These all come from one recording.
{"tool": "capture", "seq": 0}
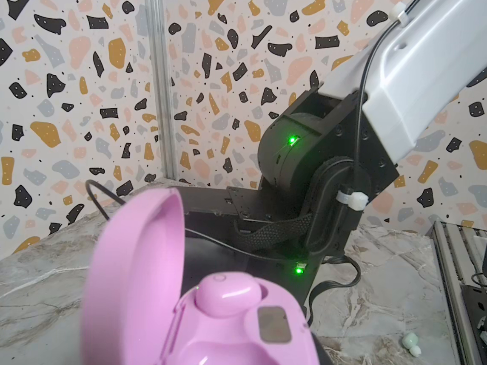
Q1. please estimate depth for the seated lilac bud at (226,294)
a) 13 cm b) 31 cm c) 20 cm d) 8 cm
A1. d

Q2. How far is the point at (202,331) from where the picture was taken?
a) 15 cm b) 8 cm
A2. b

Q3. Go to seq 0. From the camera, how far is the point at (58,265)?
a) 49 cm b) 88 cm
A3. a

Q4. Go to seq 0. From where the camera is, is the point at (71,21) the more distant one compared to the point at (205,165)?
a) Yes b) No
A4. b

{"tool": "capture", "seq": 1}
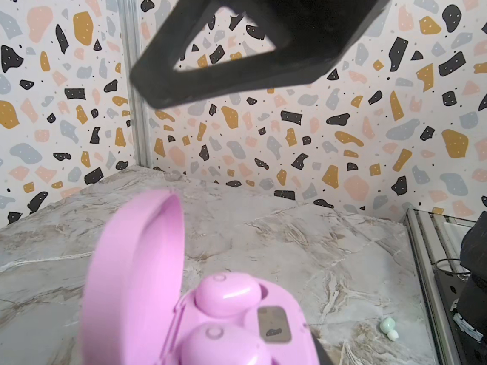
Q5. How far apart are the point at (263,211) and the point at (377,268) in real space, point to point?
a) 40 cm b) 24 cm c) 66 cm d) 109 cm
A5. b

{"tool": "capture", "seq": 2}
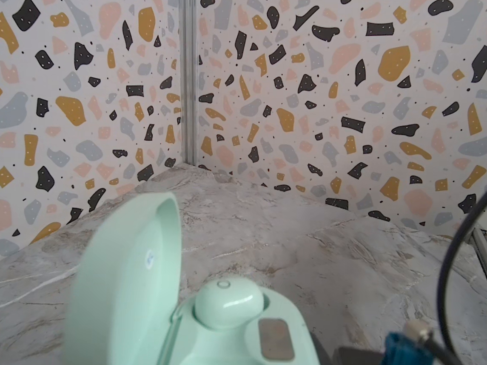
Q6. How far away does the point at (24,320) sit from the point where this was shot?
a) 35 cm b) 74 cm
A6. a

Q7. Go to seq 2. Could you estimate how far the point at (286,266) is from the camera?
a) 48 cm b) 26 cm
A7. a

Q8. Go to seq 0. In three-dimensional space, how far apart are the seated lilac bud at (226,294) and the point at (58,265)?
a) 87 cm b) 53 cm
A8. b

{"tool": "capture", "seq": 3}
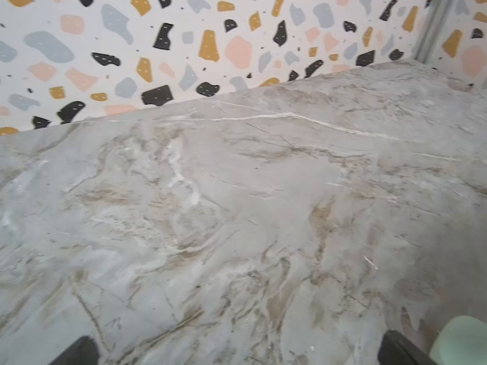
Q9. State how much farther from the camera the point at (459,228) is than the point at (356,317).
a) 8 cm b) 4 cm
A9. a

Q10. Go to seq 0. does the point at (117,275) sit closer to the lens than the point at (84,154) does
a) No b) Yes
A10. b

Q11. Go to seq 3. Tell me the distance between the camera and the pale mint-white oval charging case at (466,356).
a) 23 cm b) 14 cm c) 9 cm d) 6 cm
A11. a

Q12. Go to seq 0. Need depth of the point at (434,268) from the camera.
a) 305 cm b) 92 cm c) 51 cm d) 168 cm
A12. c

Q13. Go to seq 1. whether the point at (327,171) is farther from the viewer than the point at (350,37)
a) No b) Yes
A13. b

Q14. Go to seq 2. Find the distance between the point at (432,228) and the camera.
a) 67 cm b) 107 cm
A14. a

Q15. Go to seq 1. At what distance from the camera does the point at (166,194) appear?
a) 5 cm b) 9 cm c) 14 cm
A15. b

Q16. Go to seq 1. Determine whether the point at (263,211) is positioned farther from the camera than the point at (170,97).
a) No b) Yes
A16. b

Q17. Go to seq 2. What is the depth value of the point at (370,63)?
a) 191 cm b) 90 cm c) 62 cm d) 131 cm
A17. c

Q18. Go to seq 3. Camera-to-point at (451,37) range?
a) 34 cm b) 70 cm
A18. b

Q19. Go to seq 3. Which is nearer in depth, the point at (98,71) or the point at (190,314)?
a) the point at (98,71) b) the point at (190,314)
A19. b

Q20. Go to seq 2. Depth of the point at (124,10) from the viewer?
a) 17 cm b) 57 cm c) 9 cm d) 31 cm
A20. b

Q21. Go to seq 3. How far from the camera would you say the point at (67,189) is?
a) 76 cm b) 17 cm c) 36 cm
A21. c

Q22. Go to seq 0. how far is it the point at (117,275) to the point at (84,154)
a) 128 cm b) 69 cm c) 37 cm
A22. b

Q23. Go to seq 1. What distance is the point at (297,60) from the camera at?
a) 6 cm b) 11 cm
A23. b

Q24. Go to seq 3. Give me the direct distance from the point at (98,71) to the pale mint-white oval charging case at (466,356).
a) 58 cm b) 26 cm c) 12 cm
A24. a

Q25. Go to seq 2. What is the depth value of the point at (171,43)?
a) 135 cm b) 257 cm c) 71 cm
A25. c

